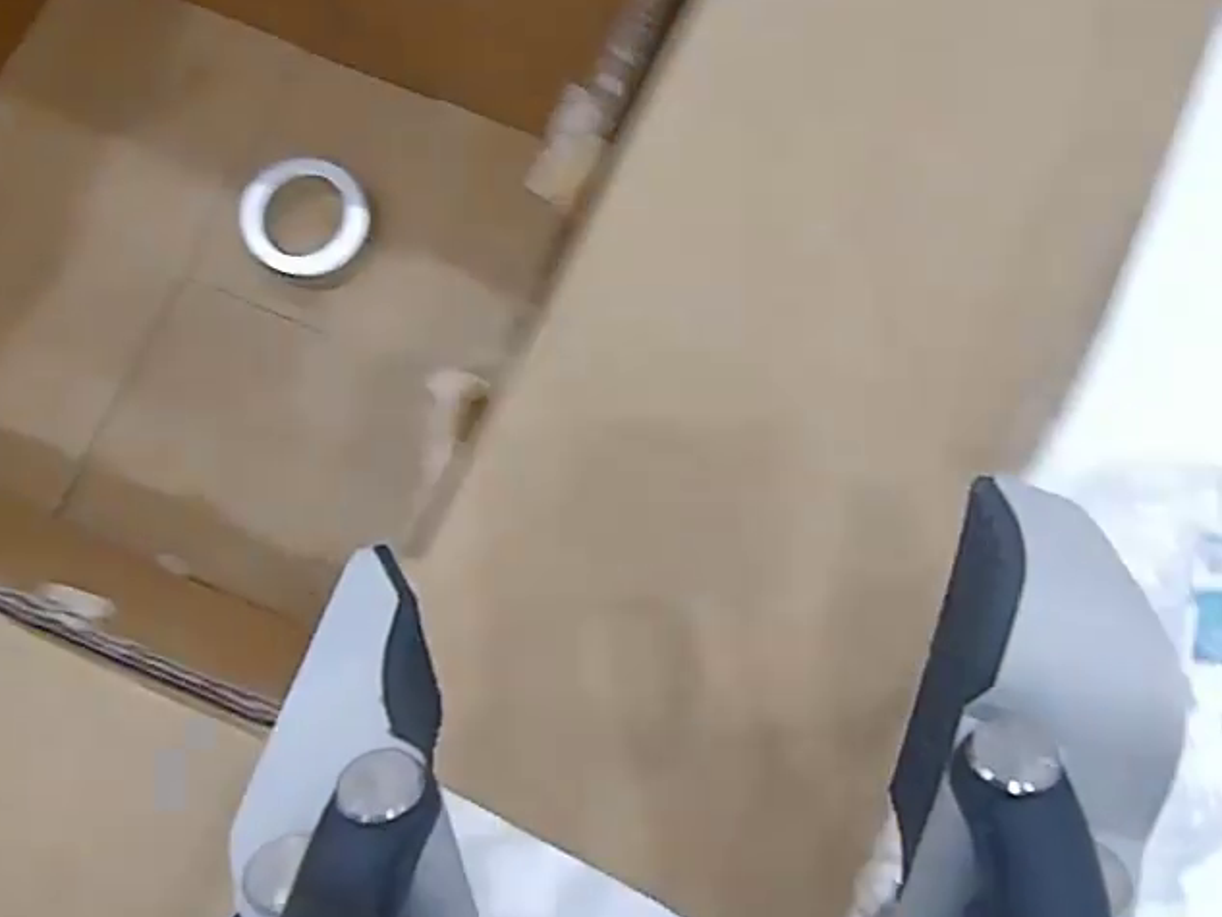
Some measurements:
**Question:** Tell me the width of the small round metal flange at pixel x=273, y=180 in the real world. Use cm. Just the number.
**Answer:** 5.4

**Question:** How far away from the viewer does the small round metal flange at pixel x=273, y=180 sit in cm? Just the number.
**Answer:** 38.2

